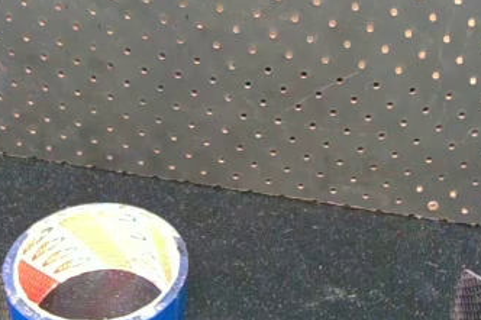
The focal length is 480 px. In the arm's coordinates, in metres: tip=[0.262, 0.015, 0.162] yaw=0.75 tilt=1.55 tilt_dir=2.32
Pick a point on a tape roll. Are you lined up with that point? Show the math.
Tape roll: at (97, 294)
Spot straight below the gripper: below the picture
Gap right in the picture ~ -0.067 m
Gap up in the picture ~ 0.126 m
Picture right, in the arm's axes = (cos(yaw), sin(yaw)) = (cos(0.75), sin(0.75)) = (0.732, 0.682)
Picture up, in the arm's axes = (-sin(yaw), cos(yaw)) = (-0.682, 0.732)
Move = gap right * picture right + gap up * picture up = -0.067 * (0.732, 0.682) + 0.126 * (-0.682, 0.732) = (-0.135, 0.047) m
Target = tip + move = (0.262, 0.015) + (-0.135, 0.047) = (0.127, 0.062) m
Distance to move = sqrt((-0.135)**2 + 0.047**2) = 0.143 m
Lined up (within 0.02 m)? 0.143 >= 0.02, so no
